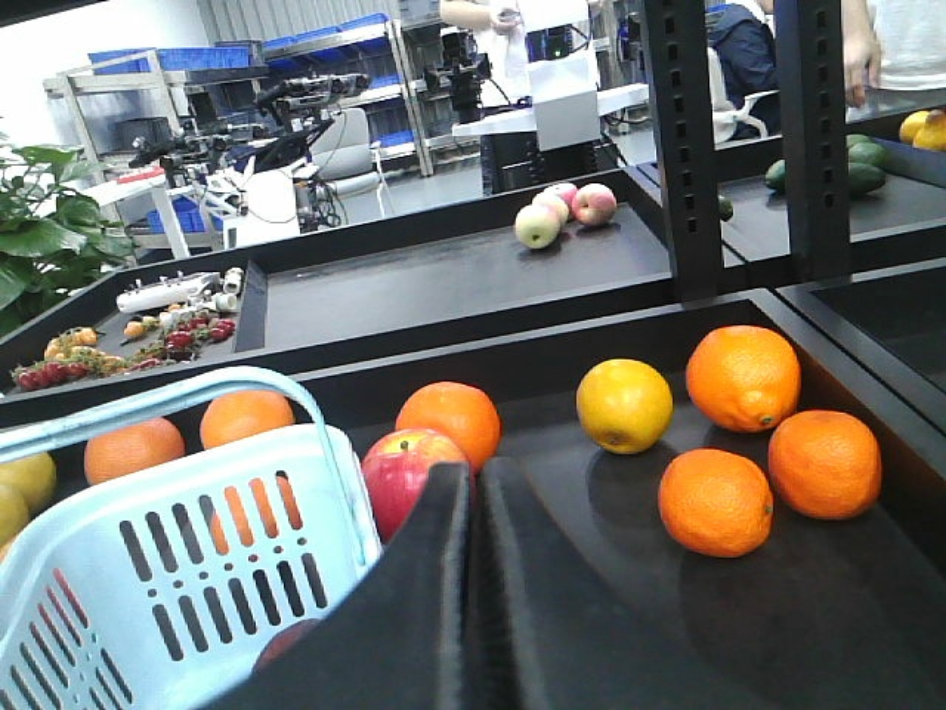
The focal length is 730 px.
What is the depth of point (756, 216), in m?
1.238
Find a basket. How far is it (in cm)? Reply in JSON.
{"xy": [126, 613], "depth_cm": 47.1}
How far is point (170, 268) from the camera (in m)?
1.609
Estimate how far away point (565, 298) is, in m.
0.882
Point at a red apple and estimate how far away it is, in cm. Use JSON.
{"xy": [537, 228], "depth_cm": 130.9}
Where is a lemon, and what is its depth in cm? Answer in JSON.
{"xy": [623, 398], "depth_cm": 62.0}
